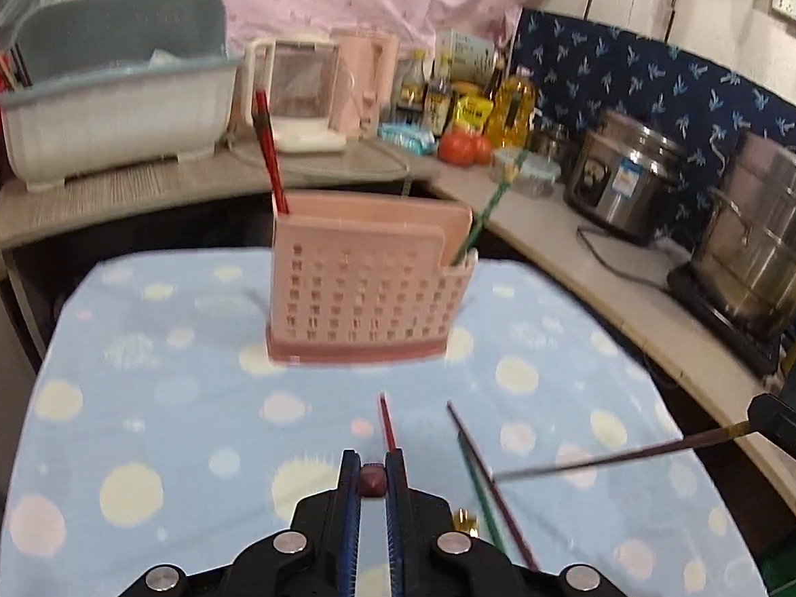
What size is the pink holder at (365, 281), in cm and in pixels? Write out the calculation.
True span ≈ 15.9 cm
Edge pixels: (367, 362), (378, 196)
Span in pixels = √((378 - 367)² + (362 - 196)²) = 166 px
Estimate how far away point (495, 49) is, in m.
1.059
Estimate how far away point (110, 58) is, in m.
0.533
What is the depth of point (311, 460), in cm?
31.6
